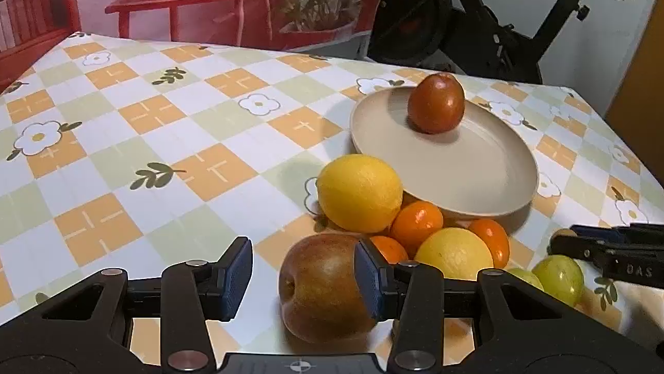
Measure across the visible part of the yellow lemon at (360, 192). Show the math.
Physical size ≈ 6.0 cm
Opposite edges: (317, 184), (401, 201)
Apparent size = √((401 − 317)² + (201 − 184)²) = 86 px
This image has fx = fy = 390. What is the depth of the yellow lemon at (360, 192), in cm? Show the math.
Depth = focal length × physical size ÷ apparent size = 390 × 6.0 ÷ 86 = 27.2 cm
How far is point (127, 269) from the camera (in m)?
0.236
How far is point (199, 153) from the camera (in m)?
0.336
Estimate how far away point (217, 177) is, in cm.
31.6
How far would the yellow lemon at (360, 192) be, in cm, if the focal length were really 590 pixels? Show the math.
Depth = focal length × physical size ÷ apparent size = 590 × 6.0 ÷ 86 = 41.2 cm
